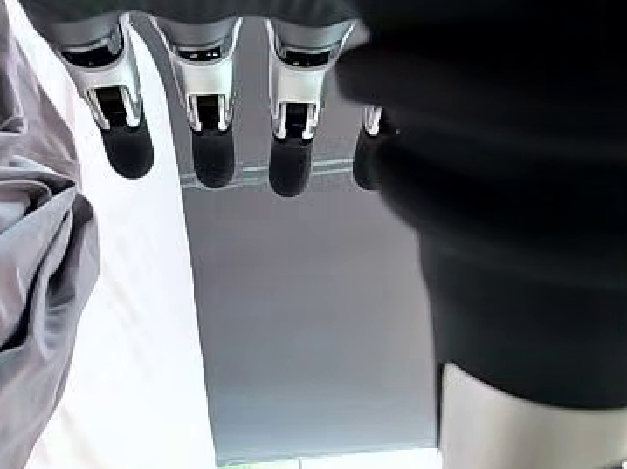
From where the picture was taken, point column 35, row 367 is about 28.8 cm away.
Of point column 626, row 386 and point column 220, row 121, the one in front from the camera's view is point column 626, row 386.
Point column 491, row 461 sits 8.1 cm from the camera.
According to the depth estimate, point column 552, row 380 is 7.0 cm from the camera.
